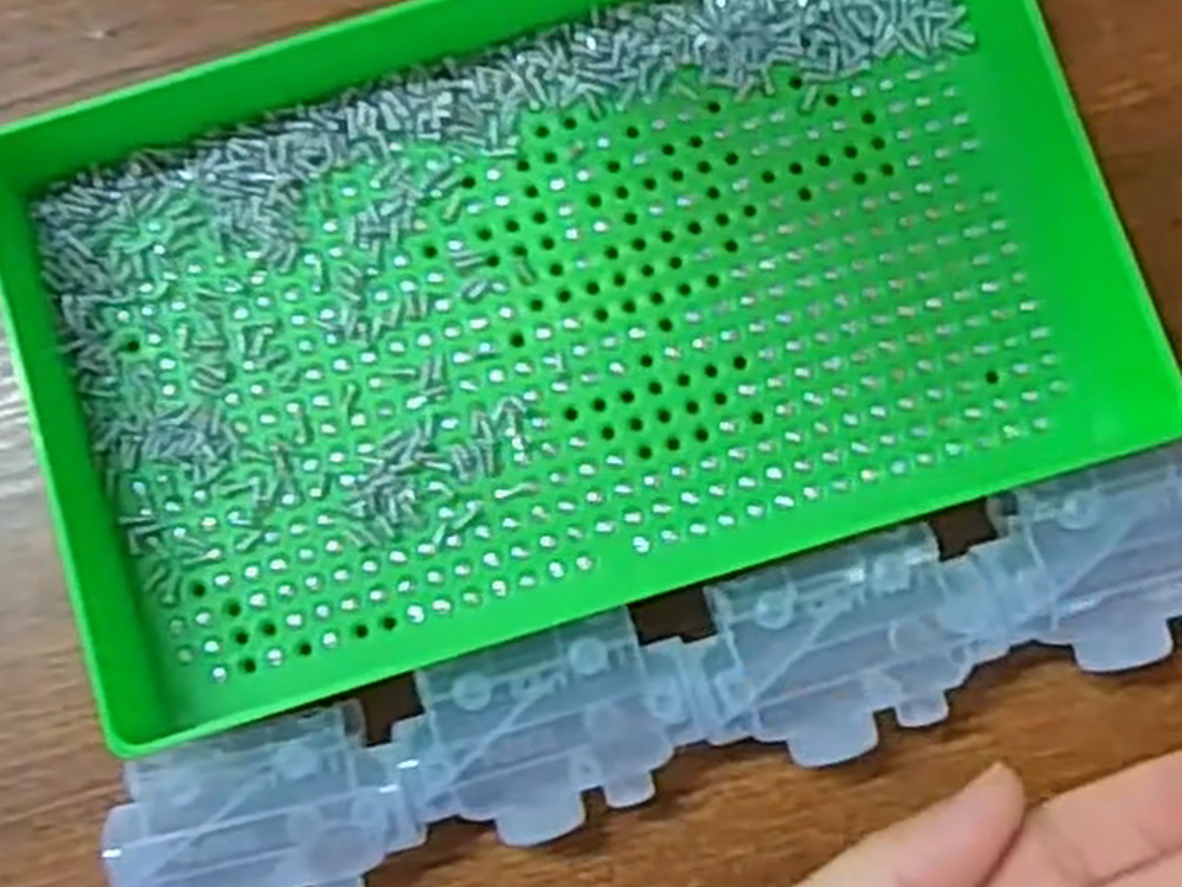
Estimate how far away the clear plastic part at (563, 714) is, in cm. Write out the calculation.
Edges: (412, 796), (687, 710)
True size: about 6.6 cm
Size in the image = sqrt((687 - 412)^2 + (796 - 710)^2) = 288 px
Focal length: about 1250 px
Distance from the camera = focal length * true size / size in the image = 1250 * 6.6 / 288 = 28.6 cm
